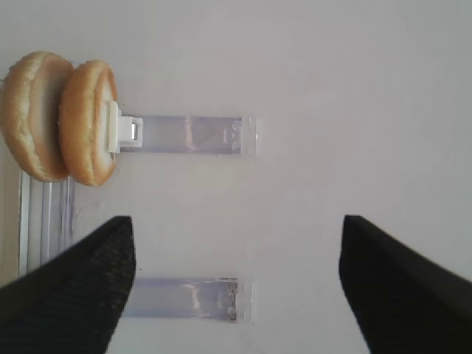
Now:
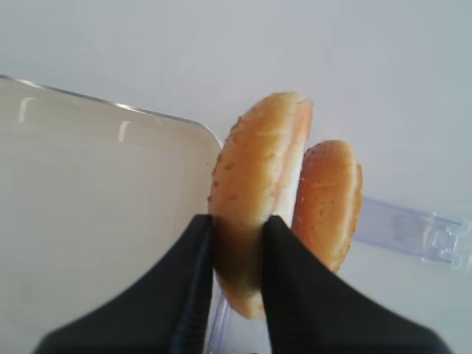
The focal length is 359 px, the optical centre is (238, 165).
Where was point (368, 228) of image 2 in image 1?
[171, 139]
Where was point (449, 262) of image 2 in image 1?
[239, 152]
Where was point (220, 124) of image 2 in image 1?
hidden
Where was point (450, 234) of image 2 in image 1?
[235, 129]
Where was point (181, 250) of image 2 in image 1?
on the gripper
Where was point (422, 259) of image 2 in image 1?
[219, 154]
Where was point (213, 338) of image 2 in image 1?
hidden
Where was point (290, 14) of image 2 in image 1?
out of view
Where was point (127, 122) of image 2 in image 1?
out of view
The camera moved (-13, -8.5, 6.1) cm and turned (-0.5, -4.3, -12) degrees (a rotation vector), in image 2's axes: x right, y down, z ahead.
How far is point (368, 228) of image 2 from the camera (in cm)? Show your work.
In image 1: (171, 139)
Lens distortion: small
Without the rotation = (171, 139) rotated by (0.5, 4.3, 12) degrees = (205, 126)
Parallax in x = 205 - 368 = -163 px
Pixels from centre = 205 - 238 = -33 px
Depth = (focal length · move right - pixels from centre · move ahead) / parallax = (359 · (-13) - (-33) · 6.1) / (-163) = (-4667 - (-201.3)) / (-163) = -4465.7 / (-163) = 27.4 cm
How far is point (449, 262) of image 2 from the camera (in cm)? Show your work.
In image 1: (239, 152)
Lens distortion: small
Without the rotation = (239, 152) rotated by (0.5, 4.3, 12) degrees = (269, 152)
Parallax in x = 269 - 449 = -180 px
Pixels from centre = 269 - 238 = 31 px
Depth = (focal length · move right - pixels from centre · move ahead) / parallax = (359 · (-13) - 31 · 6.1) / (-180) = (-4667 - 189.1) / (-180) = -4856.1 / (-180) = 27.0 cm
